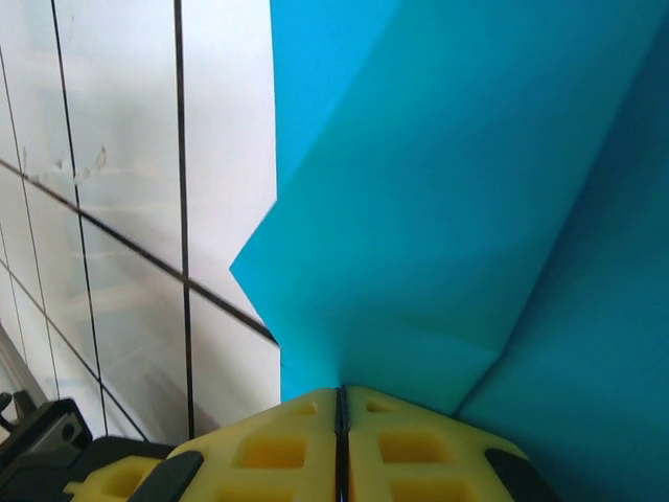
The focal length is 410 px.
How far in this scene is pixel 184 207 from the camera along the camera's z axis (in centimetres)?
12.9

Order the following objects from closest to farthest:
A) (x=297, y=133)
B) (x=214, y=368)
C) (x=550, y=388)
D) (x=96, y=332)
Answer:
(x=550, y=388), (x=297, y=133), (x=214, y=368), (x=96, y=332)

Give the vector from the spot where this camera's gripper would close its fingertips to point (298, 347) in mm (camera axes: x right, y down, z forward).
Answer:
(-11, -12, 6)

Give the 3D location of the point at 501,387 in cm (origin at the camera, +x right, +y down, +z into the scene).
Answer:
(2.8, 2.2, 6.9)

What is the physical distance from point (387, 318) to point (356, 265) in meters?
0.012

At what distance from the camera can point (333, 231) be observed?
0.082m

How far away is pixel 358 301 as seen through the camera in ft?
0.269

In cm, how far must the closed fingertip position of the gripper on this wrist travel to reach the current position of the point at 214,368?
6.1

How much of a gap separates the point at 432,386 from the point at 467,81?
5.3cm

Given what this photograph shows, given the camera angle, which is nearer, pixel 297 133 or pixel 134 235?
pixel 297 133

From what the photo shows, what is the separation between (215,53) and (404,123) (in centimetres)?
6.1

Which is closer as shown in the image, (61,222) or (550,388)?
(550,388)

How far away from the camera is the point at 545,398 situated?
64 millimetres

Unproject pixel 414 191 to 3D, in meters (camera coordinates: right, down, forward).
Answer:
(0.013, -0.011, 0.069)

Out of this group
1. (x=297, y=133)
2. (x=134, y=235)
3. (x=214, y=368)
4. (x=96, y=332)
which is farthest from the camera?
(x=96, y=332)

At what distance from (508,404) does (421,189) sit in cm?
3.9

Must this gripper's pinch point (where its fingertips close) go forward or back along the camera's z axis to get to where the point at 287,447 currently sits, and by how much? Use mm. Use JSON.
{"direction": "back", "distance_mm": 23}

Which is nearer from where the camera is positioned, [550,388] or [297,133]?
[550,388]

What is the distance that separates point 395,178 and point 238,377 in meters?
0.086

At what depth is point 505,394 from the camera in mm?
69

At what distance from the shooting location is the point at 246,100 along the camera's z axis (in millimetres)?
99

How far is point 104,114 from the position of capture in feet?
0.511

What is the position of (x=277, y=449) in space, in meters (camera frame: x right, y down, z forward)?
(-0.010, 0.033, 0.070)

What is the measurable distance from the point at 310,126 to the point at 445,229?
0.116 feet

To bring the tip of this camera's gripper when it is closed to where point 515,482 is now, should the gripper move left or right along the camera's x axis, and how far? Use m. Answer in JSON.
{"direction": "right", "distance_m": 0.022}

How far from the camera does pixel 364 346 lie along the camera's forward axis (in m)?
0.084

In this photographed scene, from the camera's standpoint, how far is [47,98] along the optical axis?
0.197 m
